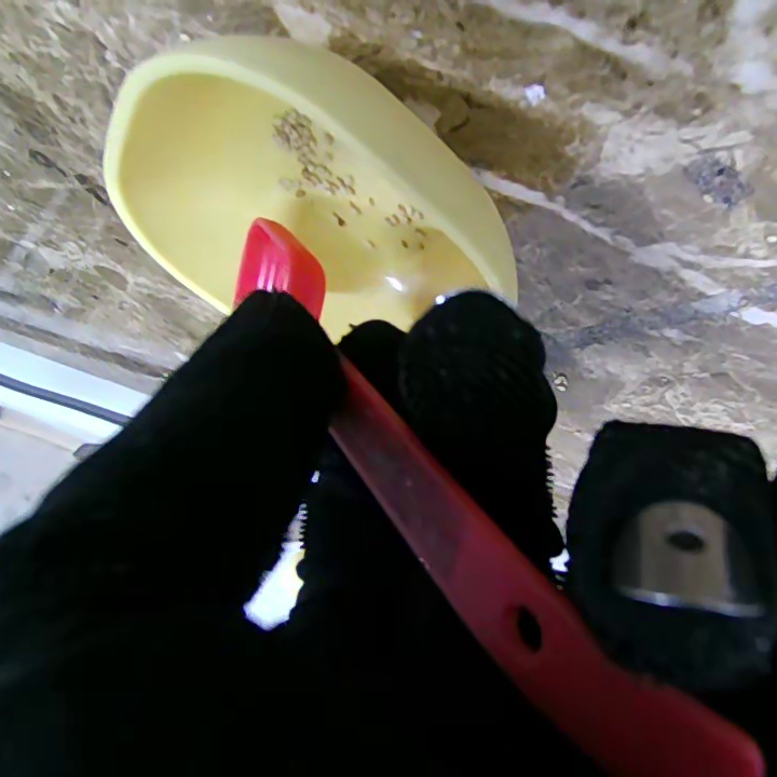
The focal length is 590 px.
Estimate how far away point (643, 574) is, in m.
0.06
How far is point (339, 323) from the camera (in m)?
0.18
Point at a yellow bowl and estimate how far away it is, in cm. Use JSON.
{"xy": [290, 183], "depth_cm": 15.3}
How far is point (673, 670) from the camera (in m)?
0.06
